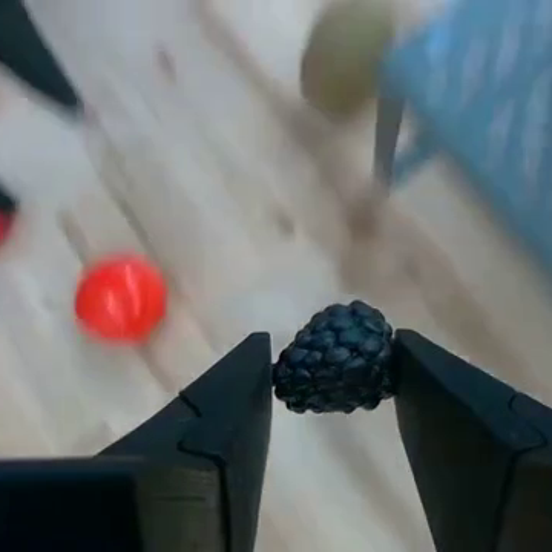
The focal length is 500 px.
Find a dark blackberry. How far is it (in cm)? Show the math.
Pixel: (333, 374)
Endpoints: (331, 308), (334, 412)
Size in the image = sqrt((334 - 331)**2 + (412 - 308)**2) = 104 px
Physical size ~ 2.1 cm
Distance = focal length * physical size / size in the image = 500 * 2.1 / 104 = 10.1 cm
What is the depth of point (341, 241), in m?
0.31
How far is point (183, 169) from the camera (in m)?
0.33
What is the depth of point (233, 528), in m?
0.07
